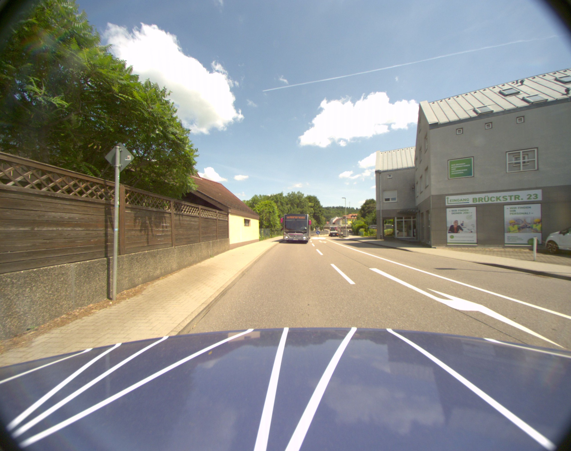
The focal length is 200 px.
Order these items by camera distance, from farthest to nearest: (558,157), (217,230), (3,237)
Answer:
(558,157)
(217,230)
(3,237)

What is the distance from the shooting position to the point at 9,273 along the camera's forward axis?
2603mm

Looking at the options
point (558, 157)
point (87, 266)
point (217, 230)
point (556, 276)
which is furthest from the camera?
point (558, 157)

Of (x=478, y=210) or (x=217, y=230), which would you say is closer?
(x=217, y=230)

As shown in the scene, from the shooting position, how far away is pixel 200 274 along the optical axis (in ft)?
21.4

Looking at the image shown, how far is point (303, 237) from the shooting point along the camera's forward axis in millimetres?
20299

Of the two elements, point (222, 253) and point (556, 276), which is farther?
point (222, 253)

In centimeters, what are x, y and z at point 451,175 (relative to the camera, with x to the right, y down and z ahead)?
(1098, -345, 1334)

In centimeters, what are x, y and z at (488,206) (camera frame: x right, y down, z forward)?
(1259, -136, 1253)

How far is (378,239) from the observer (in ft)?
81.7

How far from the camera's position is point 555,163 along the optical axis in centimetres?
1123

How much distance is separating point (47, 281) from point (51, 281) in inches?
1.3

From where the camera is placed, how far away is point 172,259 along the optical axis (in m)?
6.07

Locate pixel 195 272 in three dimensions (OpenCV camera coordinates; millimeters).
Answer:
(-3125, 1529, 6898)

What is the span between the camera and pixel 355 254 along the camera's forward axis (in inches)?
506

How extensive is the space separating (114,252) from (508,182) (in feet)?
62.1

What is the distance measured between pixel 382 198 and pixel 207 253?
2244 cm

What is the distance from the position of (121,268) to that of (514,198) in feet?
62.3

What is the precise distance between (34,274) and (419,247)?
18.8m

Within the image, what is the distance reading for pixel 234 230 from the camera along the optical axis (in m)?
13.2

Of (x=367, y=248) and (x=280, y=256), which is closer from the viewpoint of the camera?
(x=280, y=256)

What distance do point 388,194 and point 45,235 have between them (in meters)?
27.1

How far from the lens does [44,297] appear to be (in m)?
2.90
